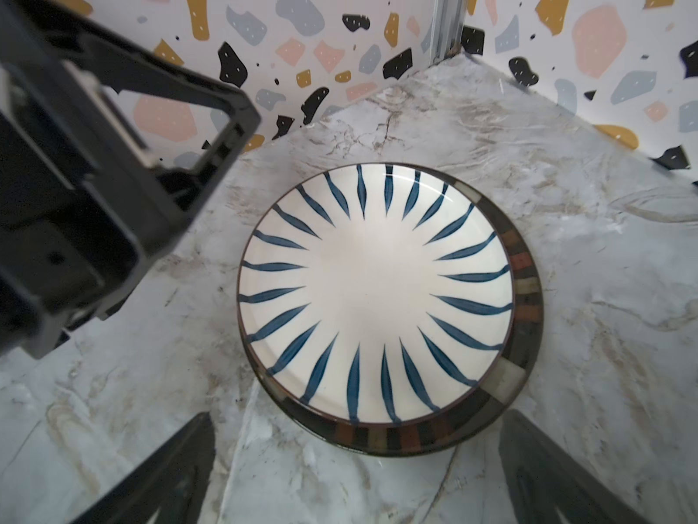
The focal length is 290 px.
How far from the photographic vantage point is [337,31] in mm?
378

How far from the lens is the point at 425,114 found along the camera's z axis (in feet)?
1.172

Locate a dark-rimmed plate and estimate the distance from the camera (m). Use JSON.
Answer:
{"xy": [525, 290], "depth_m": 0.208}

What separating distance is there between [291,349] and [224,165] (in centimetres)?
12.6

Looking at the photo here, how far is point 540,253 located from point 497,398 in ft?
0.445

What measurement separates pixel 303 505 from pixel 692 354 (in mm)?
283

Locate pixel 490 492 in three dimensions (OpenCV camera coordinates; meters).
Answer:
(0.085, 0.129, 0.174)

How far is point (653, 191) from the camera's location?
27.2 cm

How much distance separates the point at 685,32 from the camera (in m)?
0.255

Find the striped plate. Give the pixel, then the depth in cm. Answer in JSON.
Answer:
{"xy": [374, 290], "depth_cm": 22.2}

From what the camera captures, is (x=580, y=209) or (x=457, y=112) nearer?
(x=580, y=209)

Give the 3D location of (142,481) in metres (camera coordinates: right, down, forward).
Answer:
(-0.046, 0.046, 0.068)

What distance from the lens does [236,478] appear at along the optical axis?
0.622 ft

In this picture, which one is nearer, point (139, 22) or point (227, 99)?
point (227, 99)

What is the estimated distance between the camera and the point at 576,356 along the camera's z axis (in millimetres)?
206

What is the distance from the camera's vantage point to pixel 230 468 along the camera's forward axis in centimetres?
19.3

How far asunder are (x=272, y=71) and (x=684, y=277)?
460mm

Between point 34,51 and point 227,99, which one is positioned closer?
point 34,51

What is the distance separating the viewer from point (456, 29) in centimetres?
43.2
